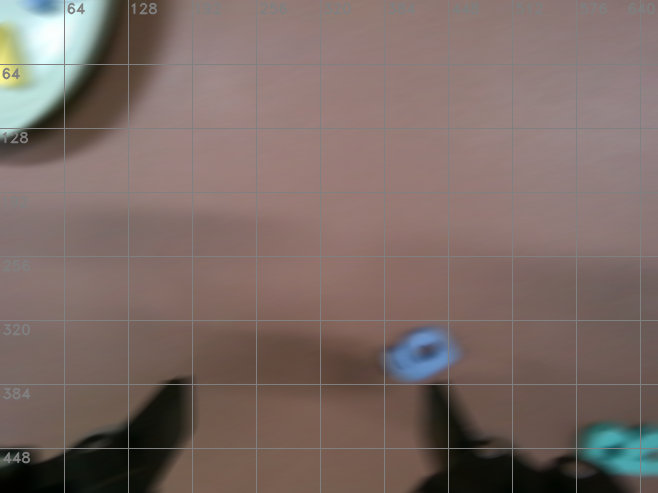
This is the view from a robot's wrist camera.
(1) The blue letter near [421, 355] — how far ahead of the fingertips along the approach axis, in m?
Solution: 0.051
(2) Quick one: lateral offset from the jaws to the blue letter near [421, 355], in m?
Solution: right by 0.058
